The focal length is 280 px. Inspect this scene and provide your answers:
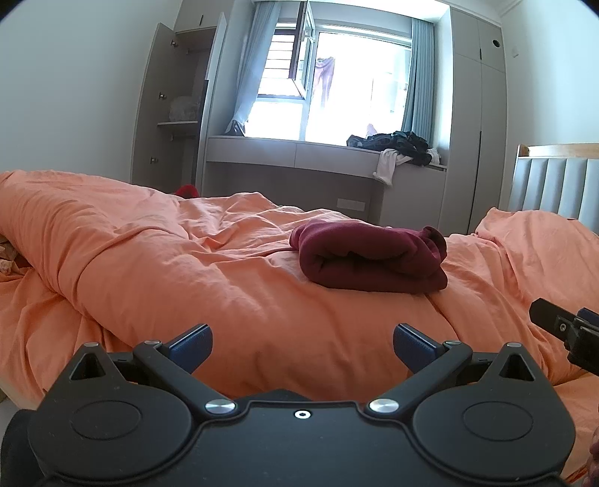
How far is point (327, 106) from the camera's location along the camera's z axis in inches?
101.05

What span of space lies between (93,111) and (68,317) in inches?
66.69

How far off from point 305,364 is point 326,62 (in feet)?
10.112

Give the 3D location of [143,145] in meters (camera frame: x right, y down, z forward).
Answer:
(-1.266, -0.883, 1.853)

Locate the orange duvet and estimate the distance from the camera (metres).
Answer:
(187, 269), 0.317 metres

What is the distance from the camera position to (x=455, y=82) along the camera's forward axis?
163.5cm

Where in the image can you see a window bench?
[300,157]

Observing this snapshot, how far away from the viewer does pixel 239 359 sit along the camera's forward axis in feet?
0.819

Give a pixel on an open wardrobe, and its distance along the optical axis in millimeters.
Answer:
[163,140], 2090 millimeters

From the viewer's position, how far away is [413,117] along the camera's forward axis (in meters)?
2.169

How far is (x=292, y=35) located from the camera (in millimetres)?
2190

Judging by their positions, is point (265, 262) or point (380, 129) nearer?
point (265, 262)

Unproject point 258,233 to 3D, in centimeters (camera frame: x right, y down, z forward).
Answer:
(-10.0, -5.2, 64.8)

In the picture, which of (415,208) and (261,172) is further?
(261,172)

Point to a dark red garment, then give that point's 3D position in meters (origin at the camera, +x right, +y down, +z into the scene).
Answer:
(369, 258), at (0.079, 0.003, 0.324)

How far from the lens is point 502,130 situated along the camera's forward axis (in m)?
1.682

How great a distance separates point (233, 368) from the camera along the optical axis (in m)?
0.249

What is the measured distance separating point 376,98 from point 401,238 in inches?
109.43

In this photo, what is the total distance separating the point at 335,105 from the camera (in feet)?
8.402

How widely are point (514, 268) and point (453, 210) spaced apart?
161.1 cm

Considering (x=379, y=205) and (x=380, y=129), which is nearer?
(x=379, y=205)
